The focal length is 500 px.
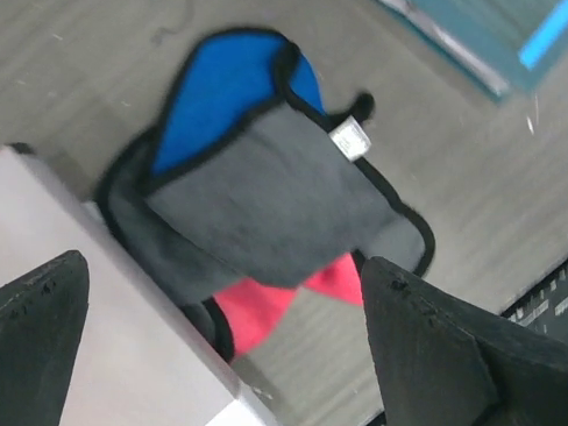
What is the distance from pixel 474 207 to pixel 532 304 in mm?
88

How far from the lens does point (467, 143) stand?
396 mm

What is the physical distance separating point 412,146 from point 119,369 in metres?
0.261

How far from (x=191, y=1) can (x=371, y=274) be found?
11.68 inches

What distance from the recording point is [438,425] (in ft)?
0.318

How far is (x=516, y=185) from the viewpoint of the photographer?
40.3 cm

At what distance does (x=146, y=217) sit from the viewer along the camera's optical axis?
0.325m

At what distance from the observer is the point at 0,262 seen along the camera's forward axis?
0.836ft

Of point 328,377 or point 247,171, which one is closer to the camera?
point 247,171

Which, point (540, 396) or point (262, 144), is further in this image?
point (262, 144)

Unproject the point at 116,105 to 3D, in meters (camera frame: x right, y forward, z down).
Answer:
(-0.124, 0.360, -0.080)

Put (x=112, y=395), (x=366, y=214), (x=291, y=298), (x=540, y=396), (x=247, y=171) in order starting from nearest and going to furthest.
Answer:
(x=540, y=396) < (x=112, y=395) < (x=247, y=171) < (x=366, y=214) < (x=291, y=298)

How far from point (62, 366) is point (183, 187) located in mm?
204

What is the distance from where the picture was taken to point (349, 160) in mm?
344

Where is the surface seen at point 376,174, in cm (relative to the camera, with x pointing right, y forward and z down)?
(6.2, 35.4, -2.7)

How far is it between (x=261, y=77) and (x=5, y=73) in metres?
0.189

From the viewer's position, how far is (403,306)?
11.4 cm

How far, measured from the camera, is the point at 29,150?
0.270m

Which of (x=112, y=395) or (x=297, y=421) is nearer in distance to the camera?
(x=112, y=395)

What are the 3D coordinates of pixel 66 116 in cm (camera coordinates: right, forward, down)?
(-16.1, 35.6, -7.1)

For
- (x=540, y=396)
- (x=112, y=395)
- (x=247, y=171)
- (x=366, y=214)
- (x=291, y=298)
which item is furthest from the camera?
(x=291, y=298)

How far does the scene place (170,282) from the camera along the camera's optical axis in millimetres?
325

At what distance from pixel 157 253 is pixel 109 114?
115 mm
